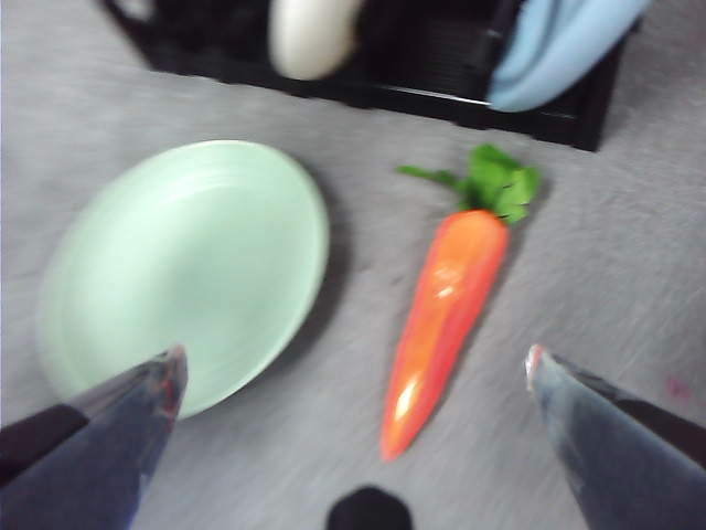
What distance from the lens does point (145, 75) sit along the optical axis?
462mm

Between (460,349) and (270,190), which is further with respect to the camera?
(270,190)

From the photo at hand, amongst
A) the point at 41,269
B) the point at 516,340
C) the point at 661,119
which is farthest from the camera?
the point at 41,269

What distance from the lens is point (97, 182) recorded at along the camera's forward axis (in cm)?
41.6

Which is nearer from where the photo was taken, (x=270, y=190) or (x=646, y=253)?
(x=646, y=253)

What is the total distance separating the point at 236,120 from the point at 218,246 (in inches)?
4.64

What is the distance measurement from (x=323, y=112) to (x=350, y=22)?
86 millimetres

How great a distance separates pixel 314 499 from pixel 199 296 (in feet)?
0.506

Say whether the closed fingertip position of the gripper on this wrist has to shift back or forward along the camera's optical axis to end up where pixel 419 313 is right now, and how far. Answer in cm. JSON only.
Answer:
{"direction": "forward", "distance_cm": 13.5}

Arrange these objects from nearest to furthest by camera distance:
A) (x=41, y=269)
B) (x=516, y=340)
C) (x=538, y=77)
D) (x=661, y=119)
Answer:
(x=538, y=77) < (x=516, y=340) < (x=661, y=119) < (x=41, y=269)

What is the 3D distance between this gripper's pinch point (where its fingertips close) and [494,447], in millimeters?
161

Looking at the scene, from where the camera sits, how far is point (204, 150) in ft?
1.219

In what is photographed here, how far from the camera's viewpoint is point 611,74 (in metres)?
0.274

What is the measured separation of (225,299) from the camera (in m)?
0.336

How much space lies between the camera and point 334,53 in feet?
1.086

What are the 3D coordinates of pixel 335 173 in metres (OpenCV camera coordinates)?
(-0.019, -0.065, 0.361)

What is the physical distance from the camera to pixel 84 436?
8.7cm

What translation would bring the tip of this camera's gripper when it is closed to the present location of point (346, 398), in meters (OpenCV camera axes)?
(-0.009, 0.053, 0.157)

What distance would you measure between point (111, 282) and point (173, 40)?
8.35 inches

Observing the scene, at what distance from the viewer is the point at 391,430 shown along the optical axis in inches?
10.38

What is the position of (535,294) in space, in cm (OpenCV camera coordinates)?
(10.1, 1.8, 28.8)

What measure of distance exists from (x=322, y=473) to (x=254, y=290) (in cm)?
12.3

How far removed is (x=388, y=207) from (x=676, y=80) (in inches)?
8.03

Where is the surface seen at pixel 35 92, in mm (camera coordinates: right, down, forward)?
(-321, -169, 491)

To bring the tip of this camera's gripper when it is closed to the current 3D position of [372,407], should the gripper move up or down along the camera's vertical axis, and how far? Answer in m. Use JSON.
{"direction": "down", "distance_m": 0.057}

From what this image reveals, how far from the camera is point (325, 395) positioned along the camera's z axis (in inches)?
11.57

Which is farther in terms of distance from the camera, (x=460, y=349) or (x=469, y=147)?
(x=469, y=147)
